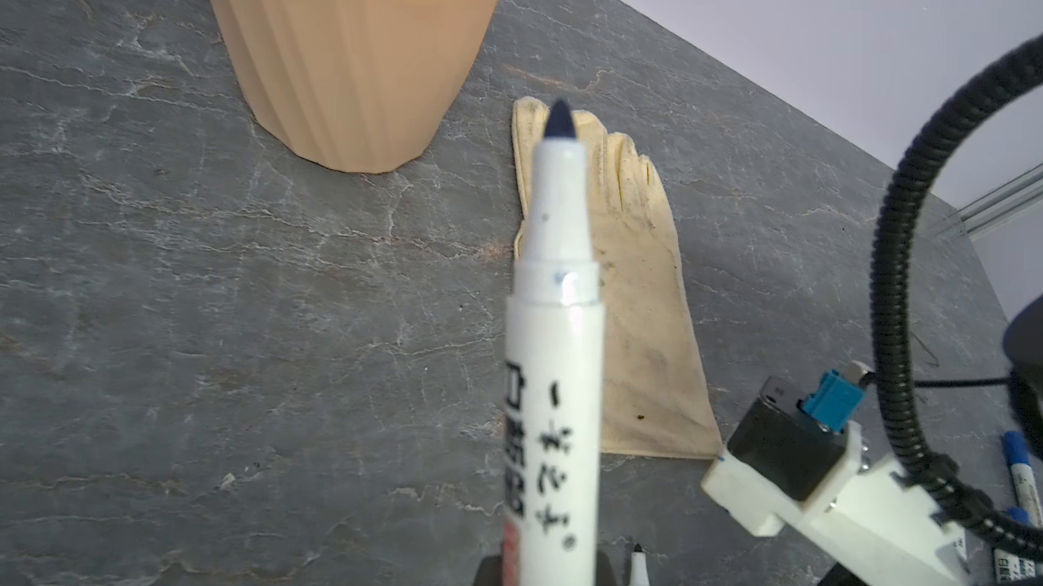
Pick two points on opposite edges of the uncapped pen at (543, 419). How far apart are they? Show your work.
Physical size ≈ 1.2 cm
Edges: (505, 419), (601, 421)
Apparent size = √((601 - 505)² + (421 - 419)²) = 96 px
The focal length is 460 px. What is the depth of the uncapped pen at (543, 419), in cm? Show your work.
Distance = focal length · physical size / apparent size = 460 · 1.2 / 96 = 5.8 cm
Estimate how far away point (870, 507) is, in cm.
15.7
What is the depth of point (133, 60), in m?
0.237
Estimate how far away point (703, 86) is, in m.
0.493
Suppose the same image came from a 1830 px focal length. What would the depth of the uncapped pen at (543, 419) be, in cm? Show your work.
Distance = focal length · physical size / apparent size = 1830 · 1.2 / 96 = 22.9 cm
